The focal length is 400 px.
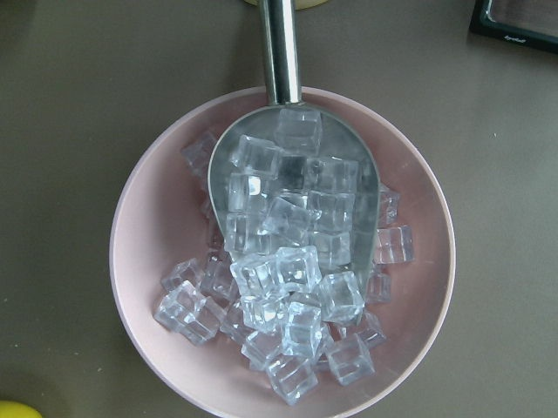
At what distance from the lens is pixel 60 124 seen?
1.085 ft

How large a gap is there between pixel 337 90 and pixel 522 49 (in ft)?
0.492

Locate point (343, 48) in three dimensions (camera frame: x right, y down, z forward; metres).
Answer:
(0.050, -0.128, 0.323)

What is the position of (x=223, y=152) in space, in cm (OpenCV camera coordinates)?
(-3.3, -3.2, 23.8)

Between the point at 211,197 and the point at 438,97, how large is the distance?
20.4 cm

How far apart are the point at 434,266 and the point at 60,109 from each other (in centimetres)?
31.0

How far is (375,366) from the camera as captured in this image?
25.5cm

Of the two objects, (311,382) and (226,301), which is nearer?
(311,382)

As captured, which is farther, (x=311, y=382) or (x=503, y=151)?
(x=503, y=151)

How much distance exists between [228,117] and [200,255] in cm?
11.4

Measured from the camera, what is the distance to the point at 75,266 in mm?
336

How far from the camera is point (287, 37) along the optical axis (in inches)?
7.96

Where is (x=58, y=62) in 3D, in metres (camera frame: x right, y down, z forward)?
(-0.181, -0.119, 0.329)

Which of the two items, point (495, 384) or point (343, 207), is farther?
point (495, 384)

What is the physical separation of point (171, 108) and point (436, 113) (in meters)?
0.214

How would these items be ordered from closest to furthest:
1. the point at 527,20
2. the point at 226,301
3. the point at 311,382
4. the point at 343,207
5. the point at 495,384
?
the point at 343,207
the point at 311,382
the point at 226,301
the point at 527,20
the point at 495,384

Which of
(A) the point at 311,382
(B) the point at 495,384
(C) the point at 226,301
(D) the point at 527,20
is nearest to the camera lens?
(A) the point at 311,382

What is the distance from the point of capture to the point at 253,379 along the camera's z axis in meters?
0.273

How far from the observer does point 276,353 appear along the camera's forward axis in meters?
0.255

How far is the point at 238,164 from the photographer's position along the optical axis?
0.241 meters

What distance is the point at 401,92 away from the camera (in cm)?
32.3

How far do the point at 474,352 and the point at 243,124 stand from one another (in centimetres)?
26.5

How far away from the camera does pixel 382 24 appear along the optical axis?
322 mm
